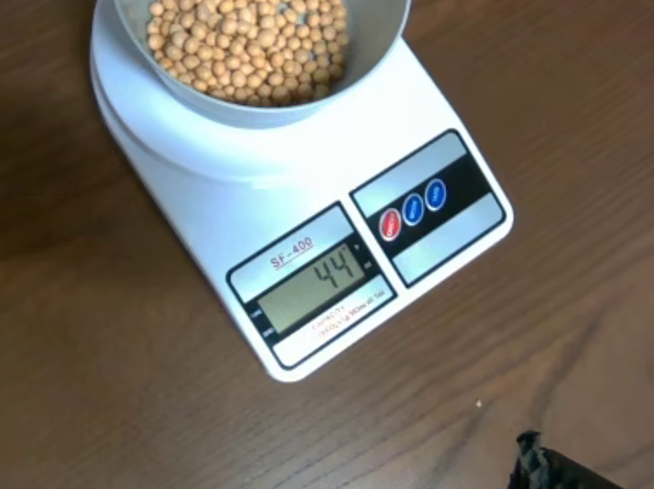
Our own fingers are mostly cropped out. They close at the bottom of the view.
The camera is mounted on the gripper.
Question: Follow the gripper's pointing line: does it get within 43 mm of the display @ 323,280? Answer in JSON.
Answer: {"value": false}

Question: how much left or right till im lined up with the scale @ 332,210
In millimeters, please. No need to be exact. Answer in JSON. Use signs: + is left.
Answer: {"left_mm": -40}

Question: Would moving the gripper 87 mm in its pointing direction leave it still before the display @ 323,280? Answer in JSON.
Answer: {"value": true}

